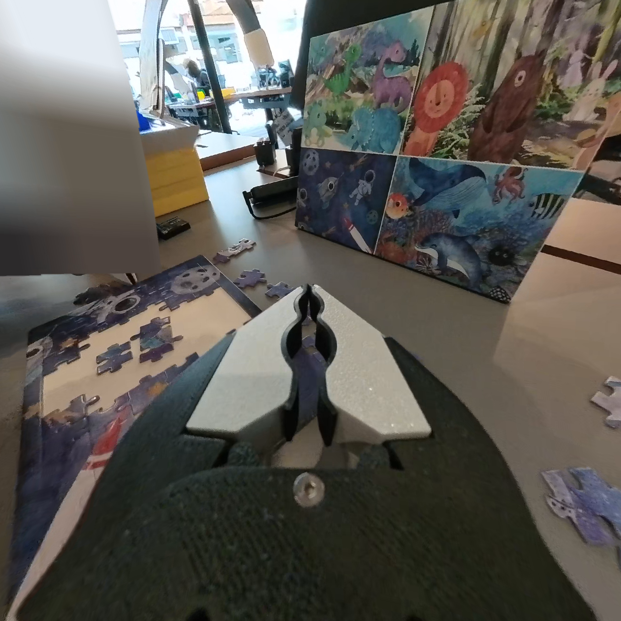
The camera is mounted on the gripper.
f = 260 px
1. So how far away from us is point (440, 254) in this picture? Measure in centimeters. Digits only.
27.4
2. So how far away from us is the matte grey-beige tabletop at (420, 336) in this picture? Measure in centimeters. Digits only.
23.1
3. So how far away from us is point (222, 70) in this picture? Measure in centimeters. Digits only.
452.5
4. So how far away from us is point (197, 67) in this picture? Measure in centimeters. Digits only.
397.3
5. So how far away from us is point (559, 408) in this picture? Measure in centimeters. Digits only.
17.3
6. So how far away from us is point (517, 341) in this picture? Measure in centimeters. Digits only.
21.5
